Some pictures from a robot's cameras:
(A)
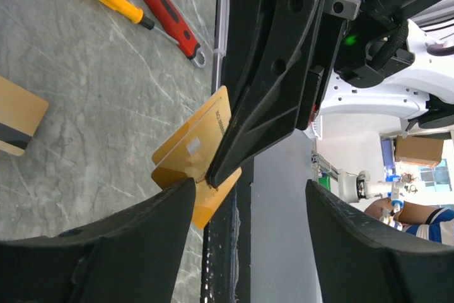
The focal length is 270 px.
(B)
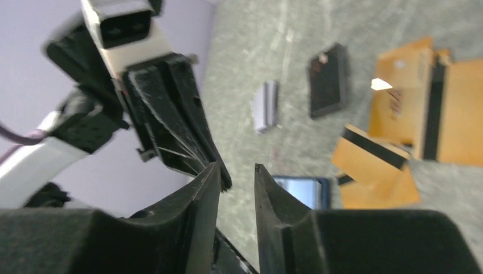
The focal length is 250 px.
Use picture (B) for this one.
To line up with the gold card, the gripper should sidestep right.
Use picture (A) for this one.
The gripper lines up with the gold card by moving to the left.
